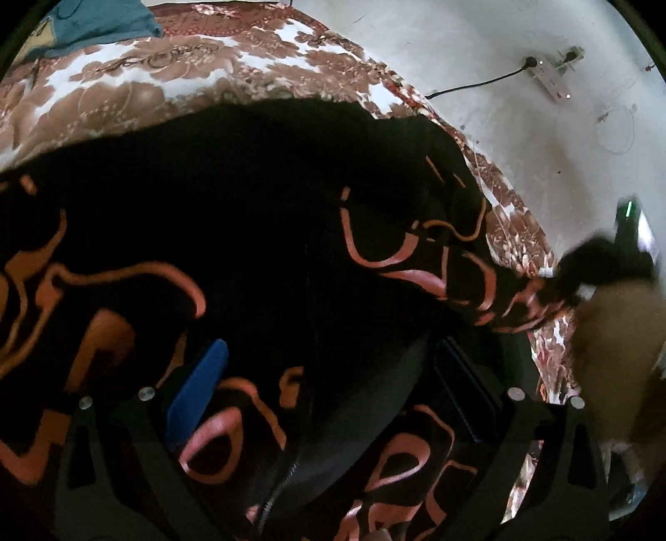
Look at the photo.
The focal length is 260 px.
Query: Depth reading at the spot at pixel (387, 60)? I need it in cm. No need to be exact.
Result: Roughly 62 centimeters.
Query: which is deeper the spot at pixel (200, 71) or the spot at pixel (225, 153)
Result: The spot at pixel (200, 71).
Query: Tell me the distance from the camera to the spot at pixel (123, 318). I need it in cm. No need to be exact.
Result: Roughly 8 centimeters.
